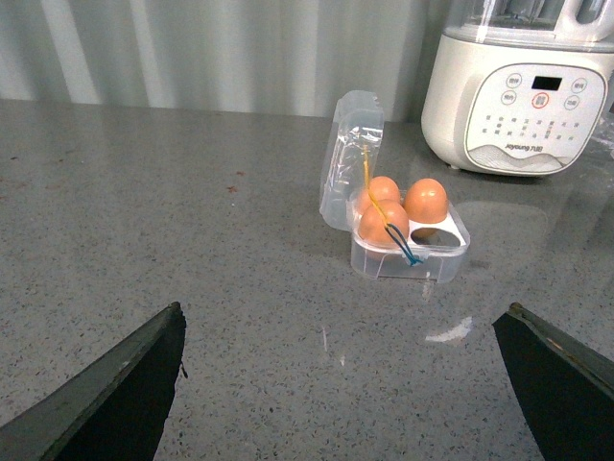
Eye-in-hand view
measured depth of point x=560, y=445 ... 8.0 centimetres
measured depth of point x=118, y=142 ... 58.8 centimetres
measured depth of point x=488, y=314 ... 30.0 centimetres
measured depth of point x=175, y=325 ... 9.4 centimetres
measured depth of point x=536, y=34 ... 45.4 centimetres
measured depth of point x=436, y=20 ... 65.7 centimetres
